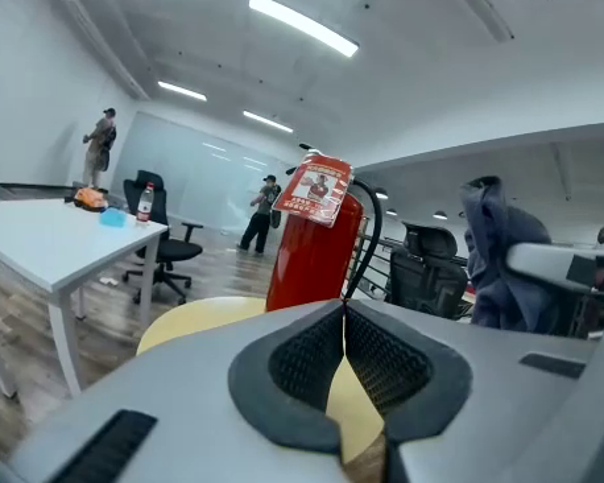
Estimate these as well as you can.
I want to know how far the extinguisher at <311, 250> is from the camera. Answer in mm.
322 millimeters
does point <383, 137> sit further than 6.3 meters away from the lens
Nope
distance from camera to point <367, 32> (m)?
1.706 meters
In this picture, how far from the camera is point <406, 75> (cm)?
217.1 centimeters
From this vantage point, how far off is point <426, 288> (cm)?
89.5 centimeters
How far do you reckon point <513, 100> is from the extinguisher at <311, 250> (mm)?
2367 millimeters
